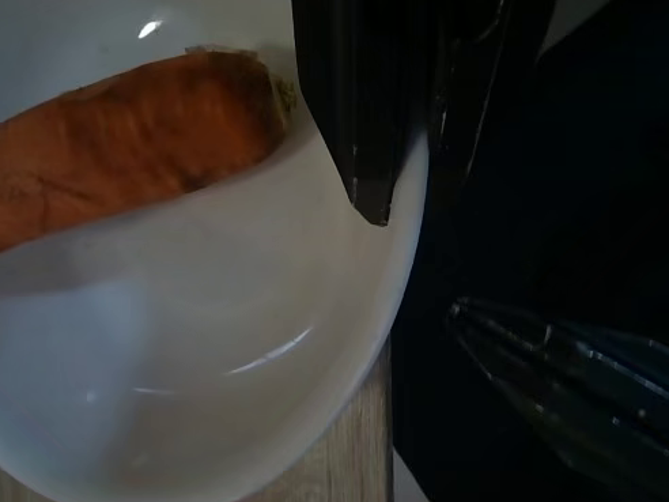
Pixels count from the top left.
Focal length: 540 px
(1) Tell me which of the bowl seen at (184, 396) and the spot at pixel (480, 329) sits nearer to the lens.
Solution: The spot at pixel (480, 329)
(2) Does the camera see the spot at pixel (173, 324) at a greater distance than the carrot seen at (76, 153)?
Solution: Yes
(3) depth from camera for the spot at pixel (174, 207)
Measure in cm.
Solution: Approximately 15.0 centimetres
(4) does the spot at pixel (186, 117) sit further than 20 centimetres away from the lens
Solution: No
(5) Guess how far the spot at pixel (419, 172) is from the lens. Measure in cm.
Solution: Approximately 8.0 centimetres
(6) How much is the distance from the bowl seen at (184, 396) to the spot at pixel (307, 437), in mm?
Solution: Approximately 58 millimetres
